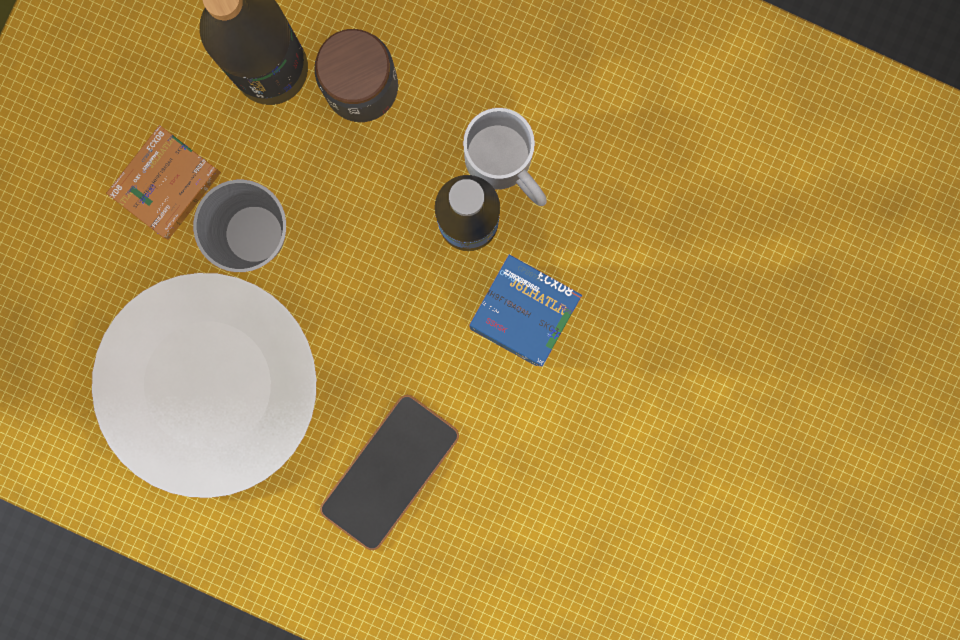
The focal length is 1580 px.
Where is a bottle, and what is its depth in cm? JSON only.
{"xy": [254, 48], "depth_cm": 136.9}
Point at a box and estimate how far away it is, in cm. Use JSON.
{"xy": [163, 182], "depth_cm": 154.9}
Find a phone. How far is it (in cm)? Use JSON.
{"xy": [389, 472], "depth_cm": 156.1}
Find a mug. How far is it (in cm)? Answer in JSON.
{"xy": [502, 151], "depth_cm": 157.4}
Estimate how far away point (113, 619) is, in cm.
229.2
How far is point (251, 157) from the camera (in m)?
1.578
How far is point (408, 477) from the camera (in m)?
1.561
